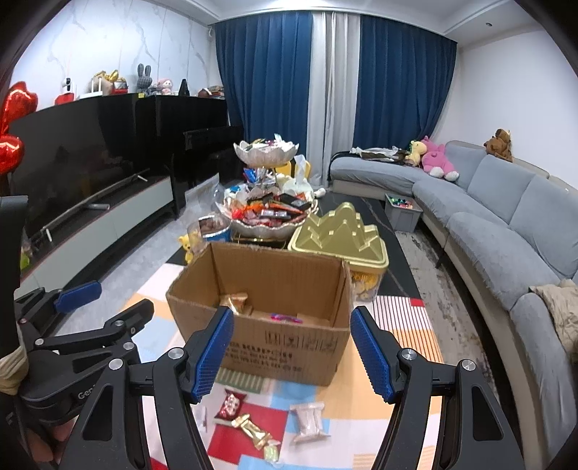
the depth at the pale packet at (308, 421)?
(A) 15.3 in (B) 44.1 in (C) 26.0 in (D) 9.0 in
(D)

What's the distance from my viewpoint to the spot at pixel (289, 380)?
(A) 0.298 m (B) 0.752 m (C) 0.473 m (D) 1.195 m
(A)

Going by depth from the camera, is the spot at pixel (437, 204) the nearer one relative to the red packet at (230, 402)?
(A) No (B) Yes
(A)

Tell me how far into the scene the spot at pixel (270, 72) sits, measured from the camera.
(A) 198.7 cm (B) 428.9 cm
(A)

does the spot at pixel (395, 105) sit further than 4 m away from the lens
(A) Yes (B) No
(B)

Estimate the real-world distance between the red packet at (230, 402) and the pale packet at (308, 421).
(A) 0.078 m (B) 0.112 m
(B)

